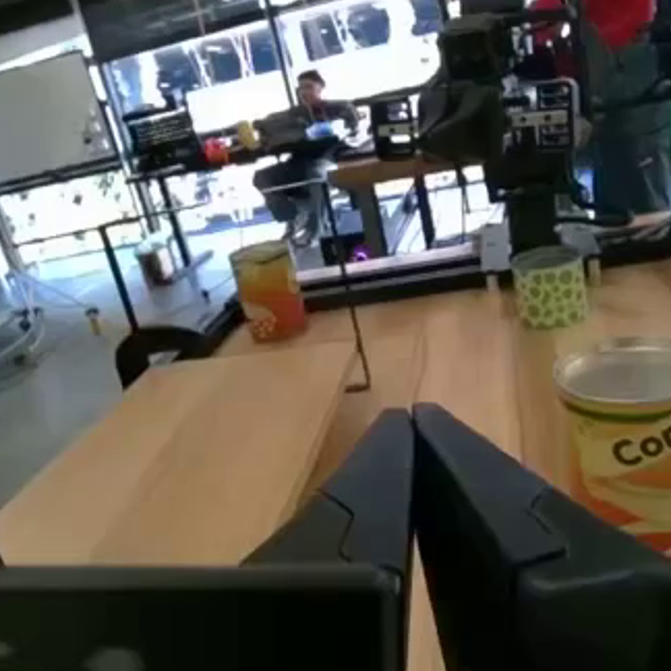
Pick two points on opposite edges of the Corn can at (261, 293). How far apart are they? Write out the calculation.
Actual span ~ 6.2 cm
Opposite edges: (241, 299), (297, 285)
Span in the image = sqrt((297 - 241)**2 + (299 - 285)**2) = 58 px
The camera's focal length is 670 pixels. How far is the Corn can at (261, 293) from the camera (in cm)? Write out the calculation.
Depth = focal length * actual span / span in the image = 670 * 6.2 / 58 = 71.6 cm
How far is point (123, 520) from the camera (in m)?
0.38
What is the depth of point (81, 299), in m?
3.93
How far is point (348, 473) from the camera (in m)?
0.08
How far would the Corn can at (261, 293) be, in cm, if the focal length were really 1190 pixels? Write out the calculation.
Depth = focal length * actual span / span in the image = 1190 * 6.2 / 58 = 127.2 cm
